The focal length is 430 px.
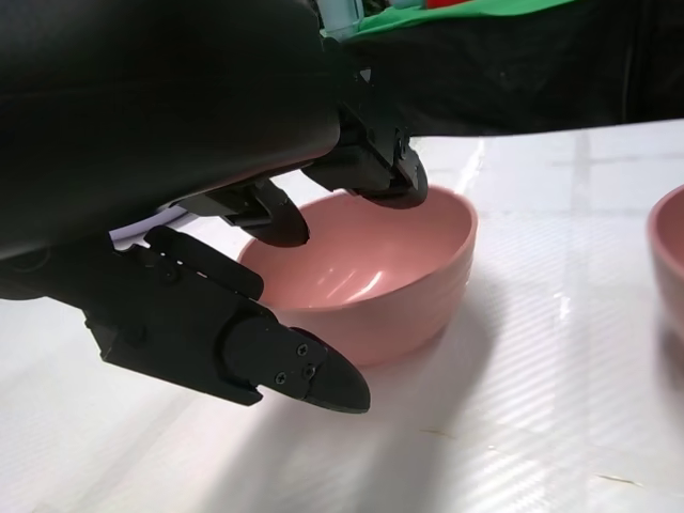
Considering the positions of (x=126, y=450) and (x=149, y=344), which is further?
(x=126, y=450)

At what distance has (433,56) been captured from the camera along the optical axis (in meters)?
0.801

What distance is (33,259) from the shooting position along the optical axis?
2.75 inches

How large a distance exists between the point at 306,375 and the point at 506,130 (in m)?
0.855

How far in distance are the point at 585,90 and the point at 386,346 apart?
0.806 metres

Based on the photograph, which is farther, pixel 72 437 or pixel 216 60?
pixel 72 437

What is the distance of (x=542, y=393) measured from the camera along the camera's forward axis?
172mm

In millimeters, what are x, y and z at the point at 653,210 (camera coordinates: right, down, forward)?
(121, -18, 166)

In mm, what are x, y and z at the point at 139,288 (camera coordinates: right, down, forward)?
(-42, 6, 84)

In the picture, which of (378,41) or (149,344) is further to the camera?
(378,41)

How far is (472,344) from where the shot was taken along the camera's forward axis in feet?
0.674

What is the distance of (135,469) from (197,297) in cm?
14.4

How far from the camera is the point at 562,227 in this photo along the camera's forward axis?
0.276 m

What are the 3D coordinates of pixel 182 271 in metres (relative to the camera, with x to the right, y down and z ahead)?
(-0.035, 0.003, 0.090)

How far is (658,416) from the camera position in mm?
152

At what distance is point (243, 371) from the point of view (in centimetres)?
10.0

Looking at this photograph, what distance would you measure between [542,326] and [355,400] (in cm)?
12.2

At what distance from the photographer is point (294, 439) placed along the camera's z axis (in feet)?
0.595

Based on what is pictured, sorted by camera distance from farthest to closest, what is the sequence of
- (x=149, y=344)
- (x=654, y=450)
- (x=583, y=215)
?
(x=583, y=215)
(x=654, y=450)
(x=149, y=344)

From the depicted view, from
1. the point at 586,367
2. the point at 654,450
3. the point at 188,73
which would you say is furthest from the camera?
the point at 586,367

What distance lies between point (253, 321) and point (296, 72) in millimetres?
56

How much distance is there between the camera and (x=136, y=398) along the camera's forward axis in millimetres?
231

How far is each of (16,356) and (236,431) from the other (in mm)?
217
